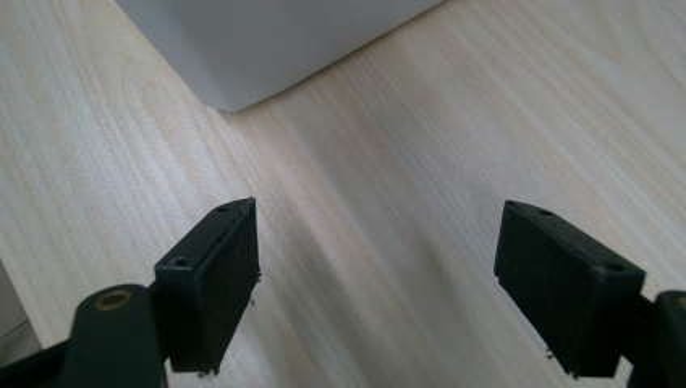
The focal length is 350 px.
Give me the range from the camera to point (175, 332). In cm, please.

6.5 centimetres

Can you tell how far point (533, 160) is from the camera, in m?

0.134 metres

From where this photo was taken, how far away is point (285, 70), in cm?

12.2 centimetres

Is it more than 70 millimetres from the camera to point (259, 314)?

Yes

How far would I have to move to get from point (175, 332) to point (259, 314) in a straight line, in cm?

5.7 centimetres

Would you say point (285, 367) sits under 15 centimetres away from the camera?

Yes

